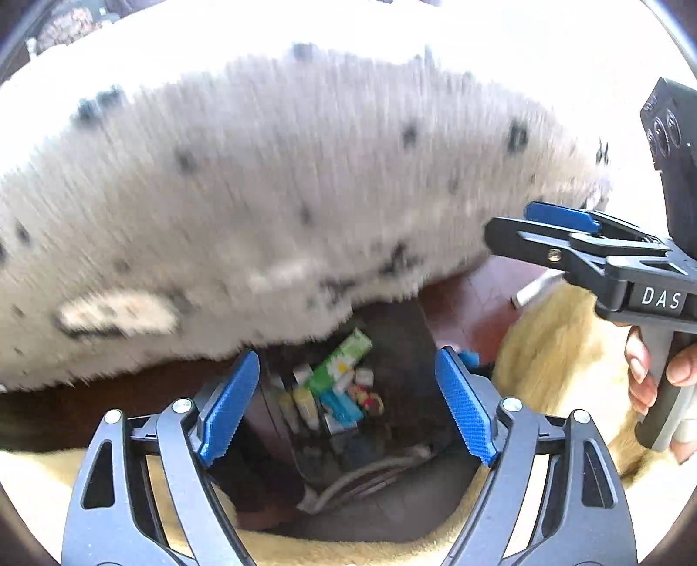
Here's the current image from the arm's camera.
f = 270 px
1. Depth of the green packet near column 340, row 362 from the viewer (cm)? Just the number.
44.2
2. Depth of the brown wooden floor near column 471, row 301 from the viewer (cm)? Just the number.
63.6
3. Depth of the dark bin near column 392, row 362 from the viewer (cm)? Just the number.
46.5
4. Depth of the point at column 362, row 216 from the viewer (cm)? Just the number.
14.4
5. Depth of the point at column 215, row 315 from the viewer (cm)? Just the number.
16.1
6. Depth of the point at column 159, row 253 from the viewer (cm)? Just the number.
10.2
